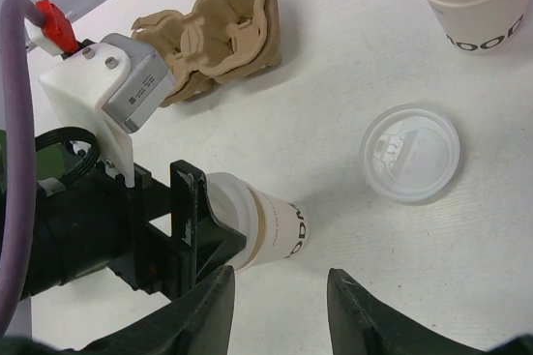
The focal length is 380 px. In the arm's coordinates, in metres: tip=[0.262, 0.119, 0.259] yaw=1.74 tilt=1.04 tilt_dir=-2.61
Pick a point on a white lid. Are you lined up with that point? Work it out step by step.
White lid: pixel (411, 144)
Where the gripper would land, going straight down: (417, 263)
Offset right in the image ≈ 0.000 m
Offset up in the image ≈ 0.116 m
Image right, in the arm's axes = (cos(yaw), sin(yaw)) = (cos(1.74), sin(1.74)) = (-0.168, 0.986)
Image up, in the arm's axes = (-sin(yaw), cos(yaw)) = (-0.986, -0.168)
Move = offset right × image right + offset up × image up = 0.000 × (-0.168, 0.986) + 0.116 × (-0.986, -0.168) = (-0.114, -0.019) m
Target = tip + move = (0.262, 0.119) + (-0.114, -0.019) = (0.148, 0.100) m
Length of the move = √((-0.114)² + (-0.019)²) = 0.116 m
Lined up (within 0.02 m)? 0.116 ≥ 0.02, so no
